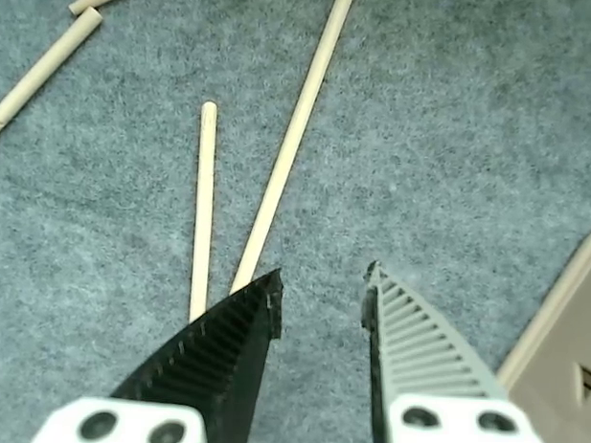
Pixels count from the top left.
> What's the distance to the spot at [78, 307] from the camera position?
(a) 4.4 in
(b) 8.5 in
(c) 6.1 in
c
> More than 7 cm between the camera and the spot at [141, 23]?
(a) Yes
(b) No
a
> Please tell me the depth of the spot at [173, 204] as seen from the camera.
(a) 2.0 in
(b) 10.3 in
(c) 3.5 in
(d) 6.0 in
d
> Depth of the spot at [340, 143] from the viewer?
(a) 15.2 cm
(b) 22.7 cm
a
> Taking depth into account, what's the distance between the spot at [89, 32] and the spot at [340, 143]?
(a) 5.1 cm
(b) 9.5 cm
b
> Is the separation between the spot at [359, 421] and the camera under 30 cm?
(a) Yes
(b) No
a
